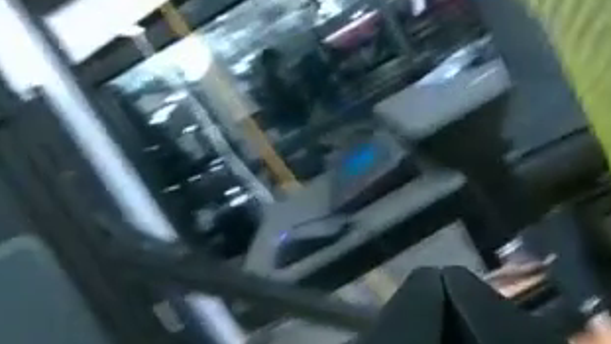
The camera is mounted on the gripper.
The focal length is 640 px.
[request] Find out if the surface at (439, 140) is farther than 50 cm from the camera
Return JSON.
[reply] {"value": true}
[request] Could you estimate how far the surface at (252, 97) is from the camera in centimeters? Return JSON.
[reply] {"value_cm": 316.0}
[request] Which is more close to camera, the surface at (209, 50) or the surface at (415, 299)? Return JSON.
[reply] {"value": "surface at (415, 299)"}
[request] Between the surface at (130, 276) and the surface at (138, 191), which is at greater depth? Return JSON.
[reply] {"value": "surface at (138, 191)"}
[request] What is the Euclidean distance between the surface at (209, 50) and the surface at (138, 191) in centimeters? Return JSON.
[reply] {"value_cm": 81.8}
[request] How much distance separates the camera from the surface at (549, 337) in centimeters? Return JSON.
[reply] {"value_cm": 7.4}
